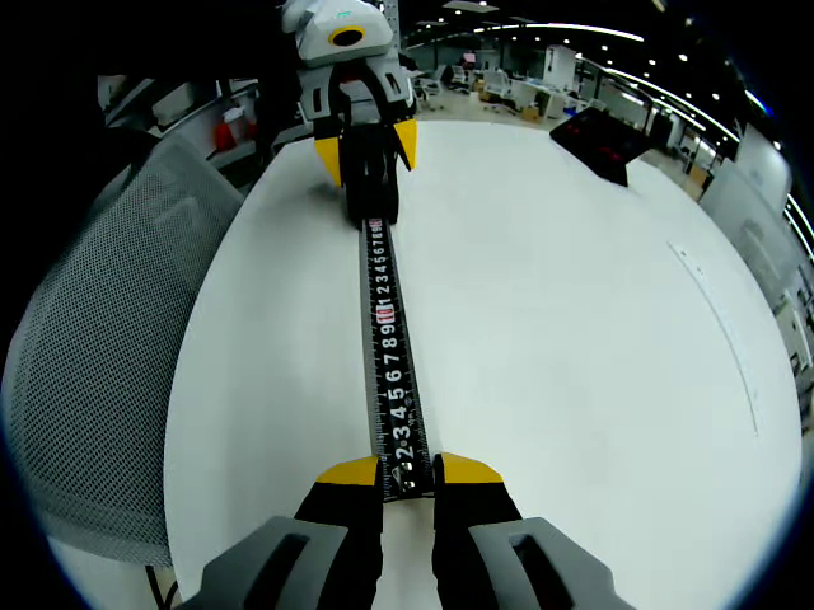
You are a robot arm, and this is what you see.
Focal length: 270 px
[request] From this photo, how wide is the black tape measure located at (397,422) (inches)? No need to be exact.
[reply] Around 1 in
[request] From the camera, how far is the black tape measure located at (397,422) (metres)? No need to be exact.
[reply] Around 0.12 m
